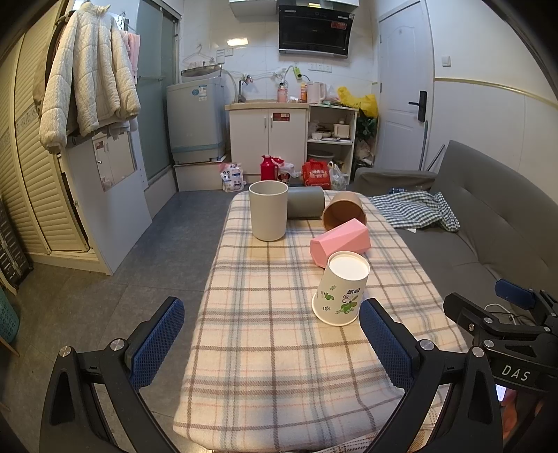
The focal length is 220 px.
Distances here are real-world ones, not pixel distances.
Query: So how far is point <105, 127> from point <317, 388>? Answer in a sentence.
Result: The vector from point <105, 127> to point <317, 388> has a length of 136 cm.
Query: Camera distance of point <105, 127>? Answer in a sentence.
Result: In this image, the depth of point <105, 127> is roughly 79 cm.
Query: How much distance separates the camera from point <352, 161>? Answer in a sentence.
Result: The z-distance from the camera to point <352, 161> is 212 cm.
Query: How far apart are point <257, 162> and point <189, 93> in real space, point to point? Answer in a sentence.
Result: Measured point to point, point <257, 162> and point <189, 93> are 93 cm apart.
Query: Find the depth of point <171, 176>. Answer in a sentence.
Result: As far as I can tell, point <171, 176> is 188 cm from the camera.
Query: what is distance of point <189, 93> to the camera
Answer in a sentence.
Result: The camera depth at point <189, 93> is 145 cm.
